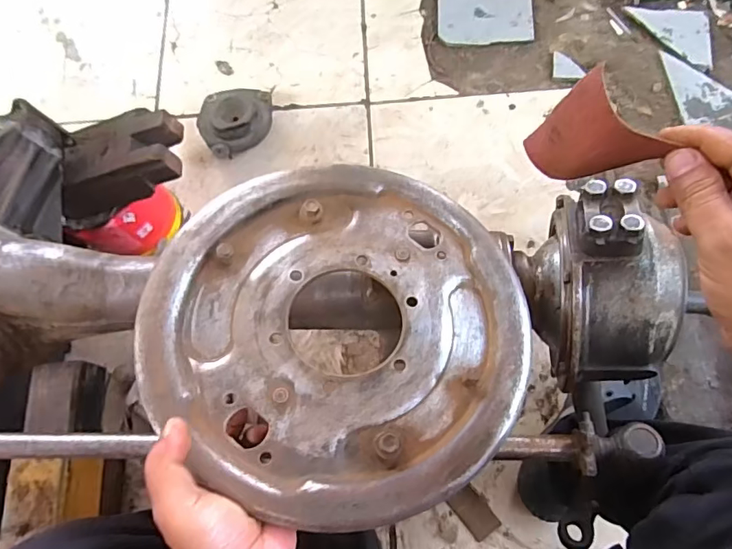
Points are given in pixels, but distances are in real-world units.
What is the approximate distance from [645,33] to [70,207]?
3.415ft

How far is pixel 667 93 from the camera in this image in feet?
2.891

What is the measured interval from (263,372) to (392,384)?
0.098 m

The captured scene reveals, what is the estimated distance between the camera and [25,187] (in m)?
0.647

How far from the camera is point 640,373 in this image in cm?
43.8

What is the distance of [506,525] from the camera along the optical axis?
2.246ft

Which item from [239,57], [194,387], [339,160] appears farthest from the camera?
[239,57]

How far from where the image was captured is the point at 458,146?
35.91 inches

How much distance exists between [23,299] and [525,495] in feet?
2.057

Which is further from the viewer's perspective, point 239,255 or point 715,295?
point 239,255

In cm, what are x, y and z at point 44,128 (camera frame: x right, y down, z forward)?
(-40.9, -18.6, 71.0)

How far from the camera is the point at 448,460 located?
35.1 cm

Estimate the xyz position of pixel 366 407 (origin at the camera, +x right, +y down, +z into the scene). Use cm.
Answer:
(0.2, 10.1, 37.9)

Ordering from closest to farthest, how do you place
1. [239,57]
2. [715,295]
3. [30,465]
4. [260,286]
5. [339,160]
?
[715,295] → [260,286] → [30,465] → [339,160] → [239,57]

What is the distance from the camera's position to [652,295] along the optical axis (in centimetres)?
40.6

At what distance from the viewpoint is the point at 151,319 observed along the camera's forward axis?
0.388 m

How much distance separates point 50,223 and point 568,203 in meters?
0.624

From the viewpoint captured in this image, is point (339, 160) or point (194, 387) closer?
point (194, 387)

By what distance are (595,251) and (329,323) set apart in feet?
0.843

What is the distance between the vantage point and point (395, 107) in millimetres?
960

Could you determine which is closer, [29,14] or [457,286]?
[457,286]

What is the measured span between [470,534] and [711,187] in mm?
611

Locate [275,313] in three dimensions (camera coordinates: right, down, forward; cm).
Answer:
(-6.9, 3.2, 40.9)
